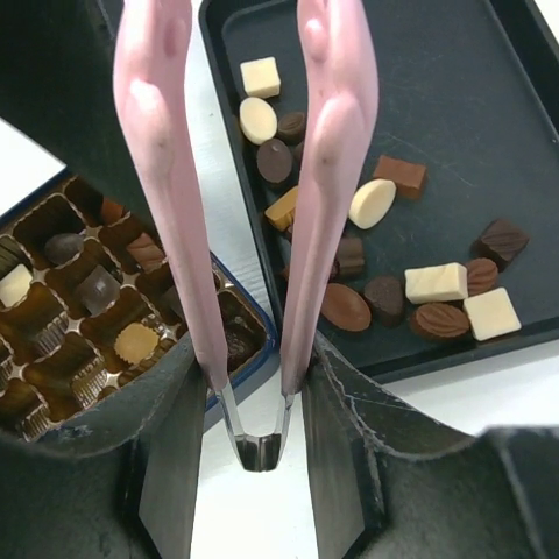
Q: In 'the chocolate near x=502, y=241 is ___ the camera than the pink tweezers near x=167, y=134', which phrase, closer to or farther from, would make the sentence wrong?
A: closer to
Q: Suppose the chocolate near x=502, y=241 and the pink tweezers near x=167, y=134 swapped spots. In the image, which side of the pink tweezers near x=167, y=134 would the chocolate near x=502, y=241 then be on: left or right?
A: left
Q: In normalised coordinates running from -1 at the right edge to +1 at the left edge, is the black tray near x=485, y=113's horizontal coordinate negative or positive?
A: negative
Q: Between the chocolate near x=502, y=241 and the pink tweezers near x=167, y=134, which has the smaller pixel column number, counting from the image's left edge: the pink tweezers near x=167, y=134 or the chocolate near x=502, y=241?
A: the pink tweezers
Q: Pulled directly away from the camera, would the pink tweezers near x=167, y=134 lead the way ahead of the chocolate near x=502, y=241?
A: no
